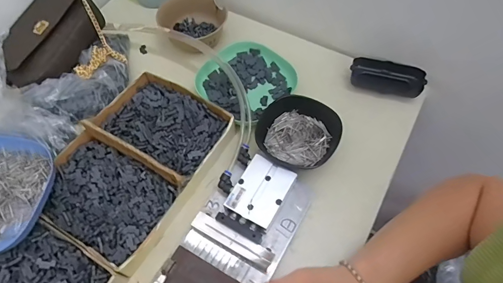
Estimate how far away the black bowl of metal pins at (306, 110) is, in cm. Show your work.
Endpoints: (254, 132), (342, 132)
Actual size ≈ 12.3 cm
Apparent size = 342 - 254 = 88 px
Focal length ≈ 340 px
Depth = focal length * actual size / apparent size = 340 * 12.3 / 88 = 47.5 cm
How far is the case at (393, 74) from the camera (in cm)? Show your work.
Endpoints: (351, 71), (426, 83)
Actual size ≈ 11.9 cm
Apparent size = sqrt((426 - 351)^2 + (83 - 71)^2) = 76 px
Depth = focal length * actual size / apparent size = 340 * 11.9 / 76 = 53.2 cm
